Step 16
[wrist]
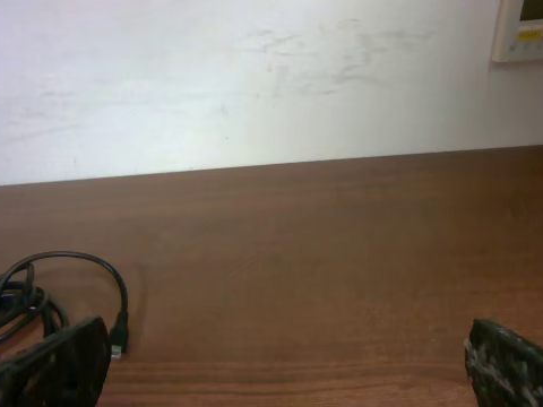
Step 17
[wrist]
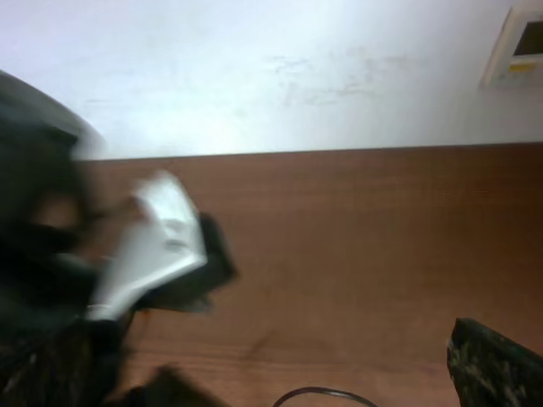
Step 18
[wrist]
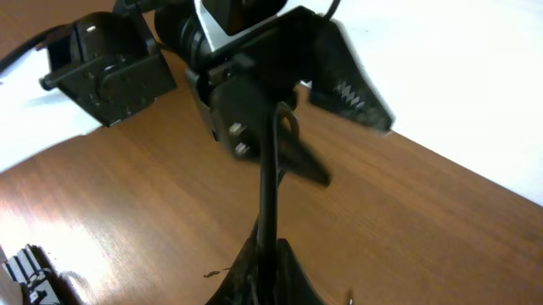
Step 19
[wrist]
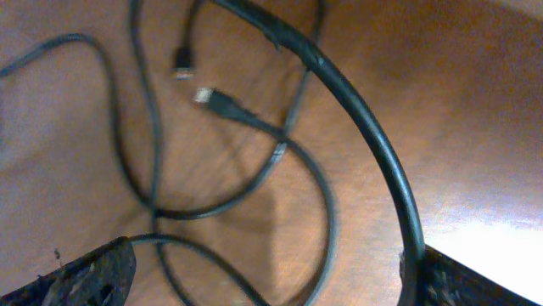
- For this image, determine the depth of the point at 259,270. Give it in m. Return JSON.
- {"answer_m": 0.182}
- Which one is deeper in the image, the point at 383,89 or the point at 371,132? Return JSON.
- {"answer": "point at 383,89"}
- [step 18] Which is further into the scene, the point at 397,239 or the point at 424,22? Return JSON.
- {"answer": "point at 397,239"}
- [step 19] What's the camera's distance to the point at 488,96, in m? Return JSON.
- {"answer_m": 0.178}
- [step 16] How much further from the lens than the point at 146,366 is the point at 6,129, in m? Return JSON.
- {"answer_m": 0.317}
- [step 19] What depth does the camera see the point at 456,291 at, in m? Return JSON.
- {"answer_m": 0.068}
